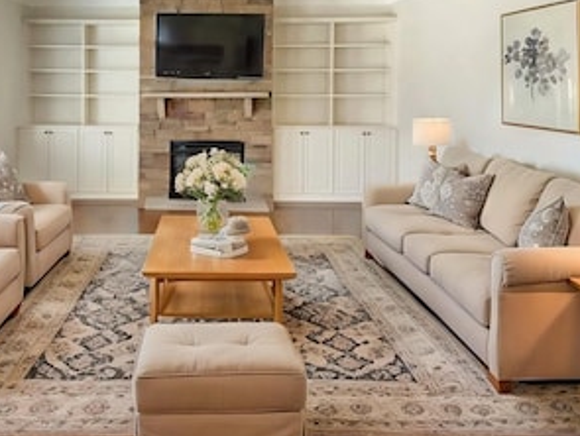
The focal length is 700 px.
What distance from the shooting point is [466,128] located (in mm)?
6700

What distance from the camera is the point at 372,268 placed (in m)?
5.80

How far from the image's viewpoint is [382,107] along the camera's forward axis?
909 centimetres

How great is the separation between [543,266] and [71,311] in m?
2.78

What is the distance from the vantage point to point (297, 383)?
2629 millimetres

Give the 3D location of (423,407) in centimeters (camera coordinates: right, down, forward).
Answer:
(60, 87, 342)

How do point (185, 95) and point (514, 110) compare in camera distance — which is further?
point (185, 95)

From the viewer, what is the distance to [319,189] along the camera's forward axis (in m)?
8.78

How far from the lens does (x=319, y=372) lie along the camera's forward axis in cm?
374

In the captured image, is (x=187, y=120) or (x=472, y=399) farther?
(x=187, y=120)

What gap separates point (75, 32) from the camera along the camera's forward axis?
852cm

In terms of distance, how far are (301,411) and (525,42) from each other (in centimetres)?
379

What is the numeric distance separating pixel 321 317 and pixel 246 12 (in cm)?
471

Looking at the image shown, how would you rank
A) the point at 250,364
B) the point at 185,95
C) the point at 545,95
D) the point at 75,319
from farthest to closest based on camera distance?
the point at 185,95 → the point at 545,95 → the point at 75,319 → the point at 250,364

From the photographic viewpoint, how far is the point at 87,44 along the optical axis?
8561 mm

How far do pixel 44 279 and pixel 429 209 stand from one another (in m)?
3.04

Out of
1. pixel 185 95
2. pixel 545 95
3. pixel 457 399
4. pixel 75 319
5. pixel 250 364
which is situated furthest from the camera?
pixel 185 95

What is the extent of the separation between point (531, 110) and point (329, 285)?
1.95 m

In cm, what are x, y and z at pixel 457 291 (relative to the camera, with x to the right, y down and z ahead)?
(89, 39, 404)

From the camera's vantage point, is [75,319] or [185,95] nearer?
[75,319]

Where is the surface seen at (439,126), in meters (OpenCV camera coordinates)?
(1.27, -0.81, 6.31)

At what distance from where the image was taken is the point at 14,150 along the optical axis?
8.12 metres

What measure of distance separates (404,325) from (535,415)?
1.17 m
